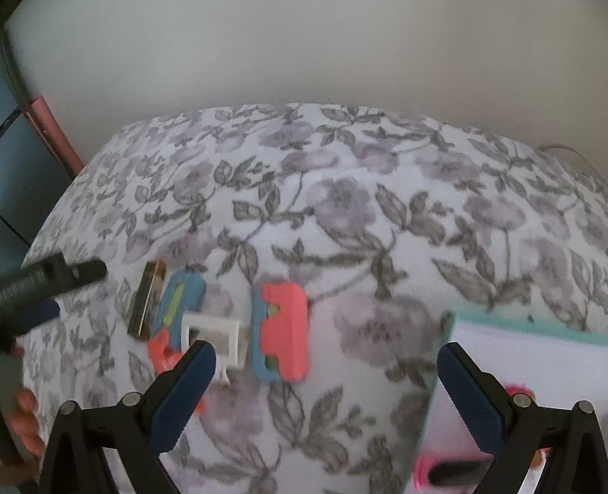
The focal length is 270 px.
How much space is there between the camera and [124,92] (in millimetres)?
518

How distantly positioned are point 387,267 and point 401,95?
11.11 inches

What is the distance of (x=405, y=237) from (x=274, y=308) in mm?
123

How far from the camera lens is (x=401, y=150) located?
0.914ft

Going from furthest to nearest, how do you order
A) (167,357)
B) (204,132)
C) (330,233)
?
(204,132) > (330,233) > (167,357)

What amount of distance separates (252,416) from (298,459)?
0.046m

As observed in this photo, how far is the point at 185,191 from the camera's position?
1.037 ft

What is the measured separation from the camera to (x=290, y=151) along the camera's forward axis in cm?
31.2

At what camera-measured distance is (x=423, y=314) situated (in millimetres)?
178

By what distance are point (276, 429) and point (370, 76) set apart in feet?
1.418

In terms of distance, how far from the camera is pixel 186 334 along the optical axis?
0.179 m

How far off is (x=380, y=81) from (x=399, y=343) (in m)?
0.353

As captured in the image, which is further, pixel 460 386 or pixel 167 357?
pixel 167 357

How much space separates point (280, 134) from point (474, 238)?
26.9cm

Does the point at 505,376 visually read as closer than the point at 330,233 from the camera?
Yes

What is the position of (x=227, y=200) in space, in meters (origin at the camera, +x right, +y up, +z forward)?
(-0.085, 0.052, 0.286)

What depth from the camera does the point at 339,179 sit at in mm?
268

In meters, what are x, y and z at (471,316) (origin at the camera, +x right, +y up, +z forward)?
(0.107, -0.043, 0.143)

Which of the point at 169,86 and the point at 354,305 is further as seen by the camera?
the point at 169,86

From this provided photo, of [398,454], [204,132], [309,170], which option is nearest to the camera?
[398,454]

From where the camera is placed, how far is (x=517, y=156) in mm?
247

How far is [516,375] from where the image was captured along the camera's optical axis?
13.0cm

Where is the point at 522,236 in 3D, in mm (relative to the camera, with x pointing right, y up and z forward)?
(204, 14, 190)
